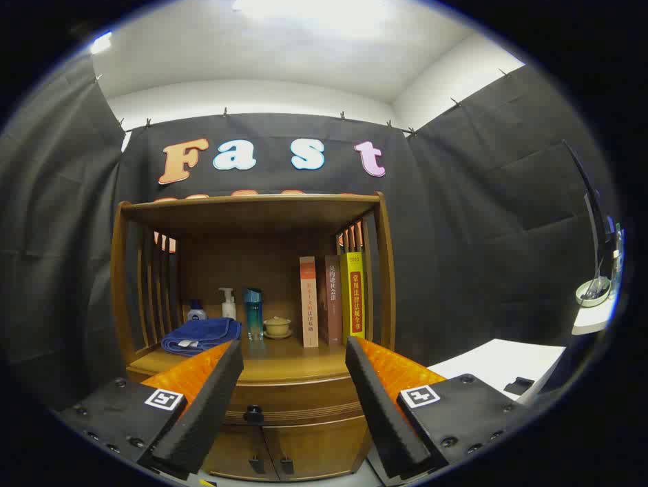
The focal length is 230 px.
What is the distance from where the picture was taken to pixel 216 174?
113.6 centimetres

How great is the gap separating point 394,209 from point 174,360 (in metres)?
1.398

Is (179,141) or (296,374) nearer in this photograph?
(296,374)

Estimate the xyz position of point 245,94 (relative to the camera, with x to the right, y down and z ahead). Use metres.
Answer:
(-0.657, -1.624, 1.569)

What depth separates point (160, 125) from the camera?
1139 millimetres

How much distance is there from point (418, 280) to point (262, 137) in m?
1.431

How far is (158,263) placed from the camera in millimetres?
514

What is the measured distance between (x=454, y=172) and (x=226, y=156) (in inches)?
58.75

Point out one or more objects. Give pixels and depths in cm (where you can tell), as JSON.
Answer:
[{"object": "tall teal bottle", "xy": [253, 313], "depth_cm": 65.9}, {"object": "saucer", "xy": [280, 336], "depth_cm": 64.0}, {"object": "white table", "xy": [499, 365]}, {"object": "small blue-capped jar", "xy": [197, 312], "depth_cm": 62.8}, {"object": "countertop", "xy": [286, 368], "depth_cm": 41.5}, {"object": "white pump bottle", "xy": [228, 304], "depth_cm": 66.5}]

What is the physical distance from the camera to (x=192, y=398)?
5.8 centimetres

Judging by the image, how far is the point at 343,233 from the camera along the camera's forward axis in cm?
74.7

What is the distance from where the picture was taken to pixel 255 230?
25.84 inches

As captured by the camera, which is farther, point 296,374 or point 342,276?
point 342,276

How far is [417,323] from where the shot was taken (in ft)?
3.957

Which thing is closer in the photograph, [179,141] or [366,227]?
[366,227]

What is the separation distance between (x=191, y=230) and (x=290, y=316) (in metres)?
0.467

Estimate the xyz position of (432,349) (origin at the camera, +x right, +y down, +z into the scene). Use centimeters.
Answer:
(73.9, 76.3, 119.3)

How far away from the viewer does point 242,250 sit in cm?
74.8
